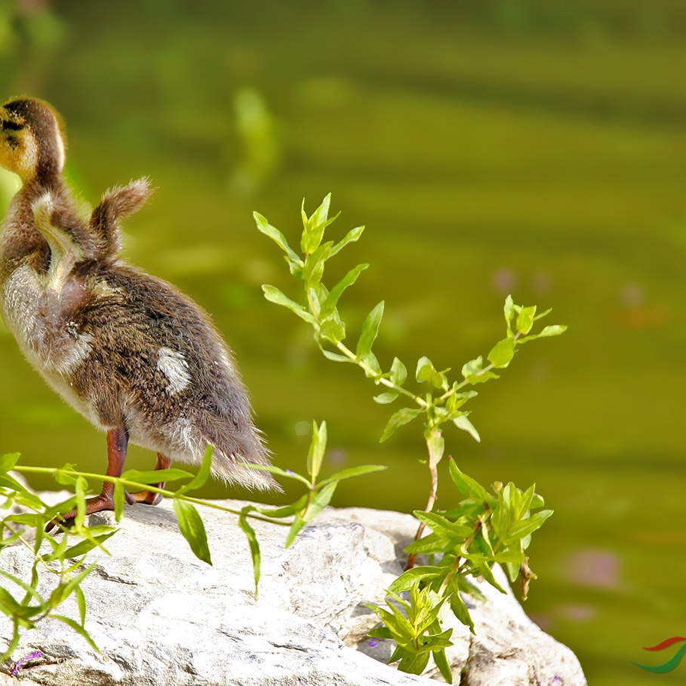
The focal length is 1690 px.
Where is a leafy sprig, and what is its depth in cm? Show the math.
Position in the image: (430, 407)
Opposite edges: (326, 199), (449, 679)
Apparent size = sqrt((449 - 326)^2 + (679 - 199)^2) = 496 px
Real size ≈ 21.8 cm
Depth = focal length * real size / apparent size = 1690 * 21.8 / 496 = 74.3 cm
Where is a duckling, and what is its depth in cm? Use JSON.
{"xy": [109, 318], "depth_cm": 78.3}
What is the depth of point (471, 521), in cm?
75.1
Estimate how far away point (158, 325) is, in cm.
78.4
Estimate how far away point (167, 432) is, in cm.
77.8
